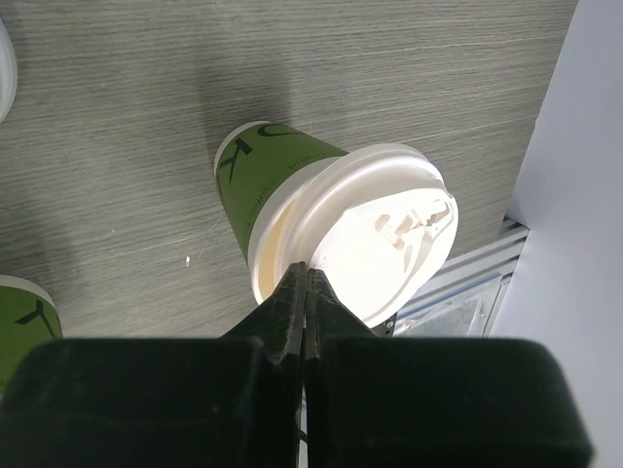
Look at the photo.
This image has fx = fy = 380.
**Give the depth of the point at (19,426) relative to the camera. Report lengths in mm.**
Estimated at 30 mm.

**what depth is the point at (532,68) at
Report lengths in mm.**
338 mm, roughly.

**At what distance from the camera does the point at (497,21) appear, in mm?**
292 mm or so.

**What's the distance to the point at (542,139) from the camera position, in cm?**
Roughly 43 cm from the viewpoint.

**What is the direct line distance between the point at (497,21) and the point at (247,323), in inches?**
About 12 in, straight-line.

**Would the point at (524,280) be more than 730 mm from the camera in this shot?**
no

